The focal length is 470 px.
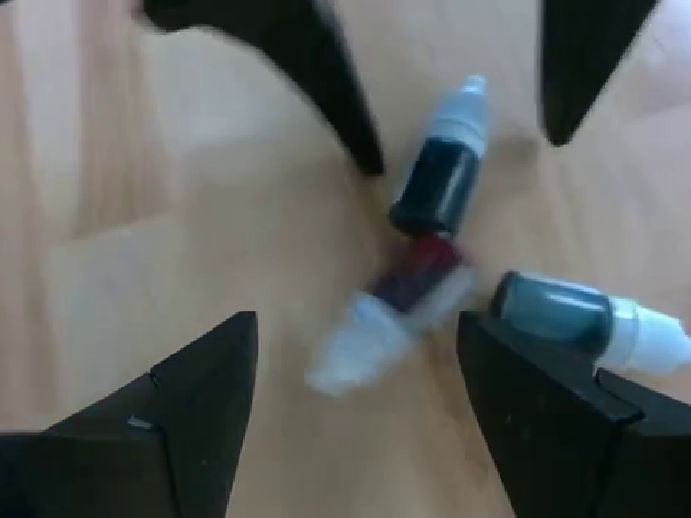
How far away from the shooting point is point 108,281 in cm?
13.4

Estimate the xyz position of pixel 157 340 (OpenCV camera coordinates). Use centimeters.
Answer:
(-5.3, 2.3, 12.9)

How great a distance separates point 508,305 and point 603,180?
0.178 feet

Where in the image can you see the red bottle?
(406, 294)

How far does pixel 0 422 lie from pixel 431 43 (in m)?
0.170

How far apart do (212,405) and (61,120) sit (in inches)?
5.10

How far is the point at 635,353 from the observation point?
109 millimetres

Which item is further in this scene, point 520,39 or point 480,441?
point 520,39

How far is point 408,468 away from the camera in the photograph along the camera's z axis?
118 mm

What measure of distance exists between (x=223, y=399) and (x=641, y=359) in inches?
3.72

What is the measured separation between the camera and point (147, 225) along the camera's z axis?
13.9cm

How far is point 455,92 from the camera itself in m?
0.135

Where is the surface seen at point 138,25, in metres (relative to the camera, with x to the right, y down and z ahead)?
(-0.072, -0.082, 0.160)

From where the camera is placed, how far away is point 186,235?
13.7 cm

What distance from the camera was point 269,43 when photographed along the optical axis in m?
0.097

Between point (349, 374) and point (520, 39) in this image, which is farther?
point (520, 39)

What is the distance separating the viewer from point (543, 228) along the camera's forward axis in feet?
0.437
